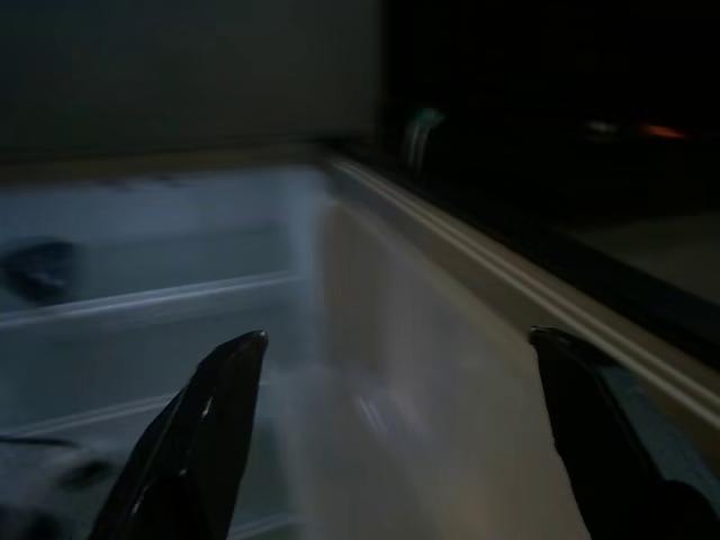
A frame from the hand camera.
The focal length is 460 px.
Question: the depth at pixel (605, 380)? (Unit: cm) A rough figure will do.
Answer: 8

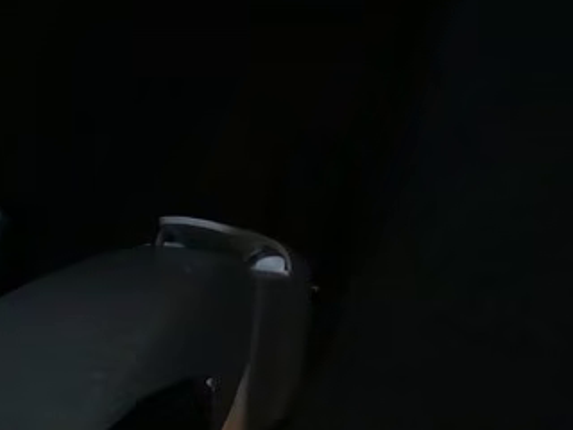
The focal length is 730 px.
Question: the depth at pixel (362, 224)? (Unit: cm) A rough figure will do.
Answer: 63

